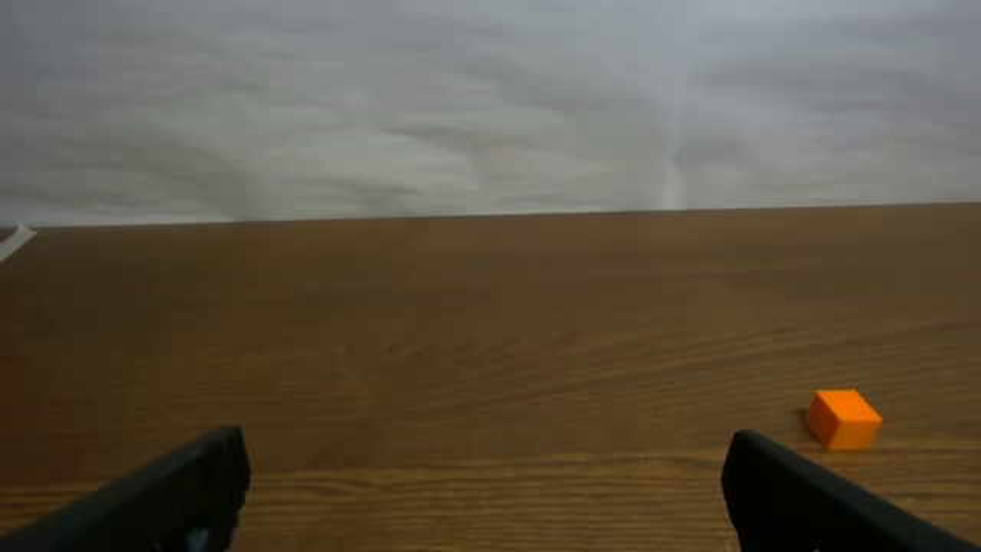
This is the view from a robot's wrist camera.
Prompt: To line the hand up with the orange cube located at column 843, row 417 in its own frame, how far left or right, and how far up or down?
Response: right by 8.3 in, then down by 5.4 in

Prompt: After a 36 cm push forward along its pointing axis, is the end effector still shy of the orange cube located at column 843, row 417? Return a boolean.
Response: false

